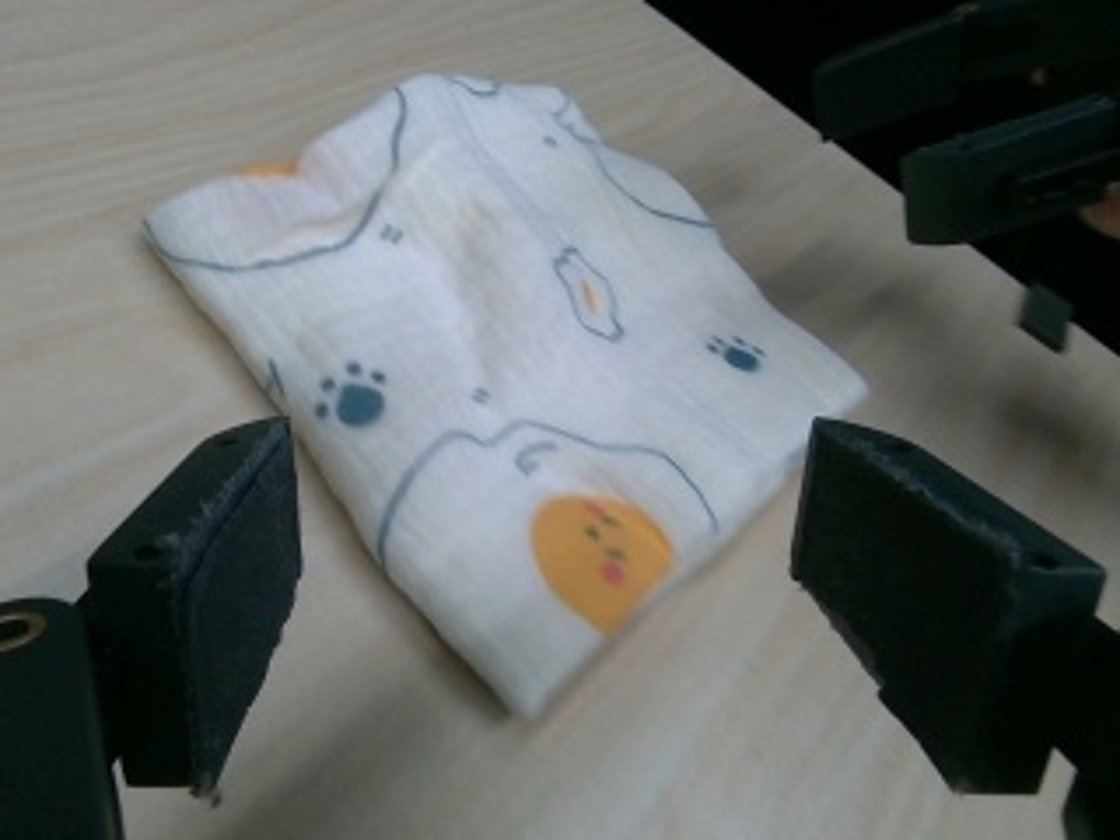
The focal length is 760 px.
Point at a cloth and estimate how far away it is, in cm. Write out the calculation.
Pixel: (540, 376)
Endpoints: (314, 141), (703, 563)
Size in pixels = √((703 - 314)² + (563 - 141)²) = 574 px
Real size ≈ 13.9 cm
Depth = focal length × real size / size in pixels = 760 × 13.9 / 574 = 18.4 cm
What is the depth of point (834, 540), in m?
0.090
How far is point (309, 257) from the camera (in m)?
0.178
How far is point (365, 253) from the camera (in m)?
0.184
